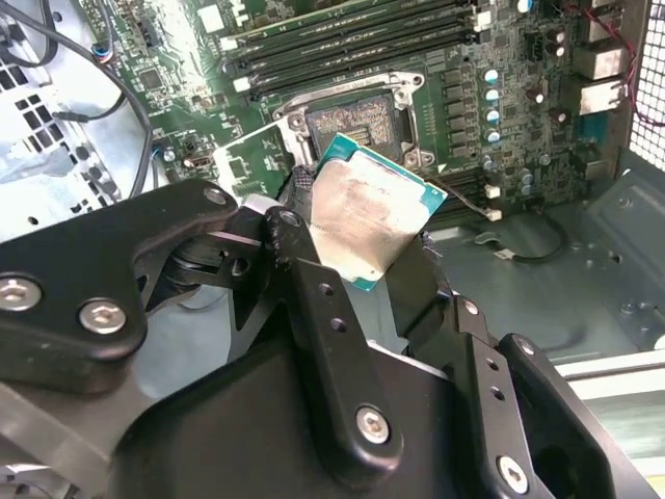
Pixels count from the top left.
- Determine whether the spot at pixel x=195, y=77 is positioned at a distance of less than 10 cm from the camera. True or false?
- false
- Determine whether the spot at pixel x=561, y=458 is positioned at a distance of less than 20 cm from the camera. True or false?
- true
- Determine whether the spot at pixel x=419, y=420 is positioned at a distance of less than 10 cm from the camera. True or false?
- true
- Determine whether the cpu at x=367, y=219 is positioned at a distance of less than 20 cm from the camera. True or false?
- true
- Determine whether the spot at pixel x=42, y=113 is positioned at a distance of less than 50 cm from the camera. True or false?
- true
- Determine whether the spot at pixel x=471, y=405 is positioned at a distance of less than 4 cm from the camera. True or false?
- false
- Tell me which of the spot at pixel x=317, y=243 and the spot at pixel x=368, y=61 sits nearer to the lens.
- the spot at pixel x=317, y=243
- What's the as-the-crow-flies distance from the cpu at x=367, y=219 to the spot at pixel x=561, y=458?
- roughly 9 cm
